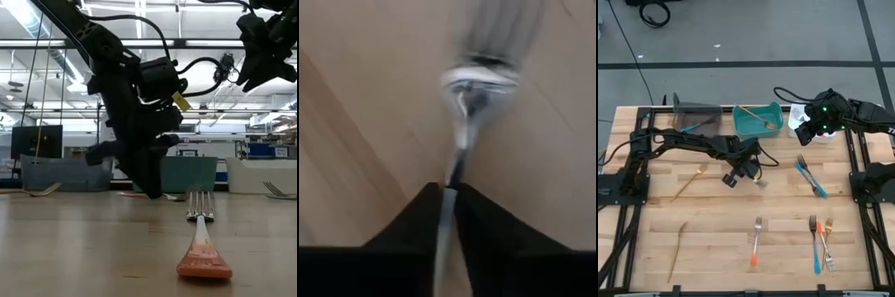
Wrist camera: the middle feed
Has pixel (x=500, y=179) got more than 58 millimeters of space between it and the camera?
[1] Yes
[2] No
[1] Yes
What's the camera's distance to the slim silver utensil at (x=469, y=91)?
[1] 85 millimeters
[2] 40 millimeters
[1] 85 millimeters
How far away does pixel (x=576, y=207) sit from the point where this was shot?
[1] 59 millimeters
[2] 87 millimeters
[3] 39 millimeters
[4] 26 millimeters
[2] 87 millimeters
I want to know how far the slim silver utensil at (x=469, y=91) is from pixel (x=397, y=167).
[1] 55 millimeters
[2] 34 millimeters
[2] 34 millimeters
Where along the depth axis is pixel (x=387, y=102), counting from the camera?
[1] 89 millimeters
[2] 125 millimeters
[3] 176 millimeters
[1] 89 millimeters
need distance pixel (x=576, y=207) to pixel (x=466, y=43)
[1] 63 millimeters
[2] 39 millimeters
[1] 63 millimeters
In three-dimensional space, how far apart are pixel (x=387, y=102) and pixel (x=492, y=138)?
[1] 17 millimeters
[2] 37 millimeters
[2] 37 millimeters
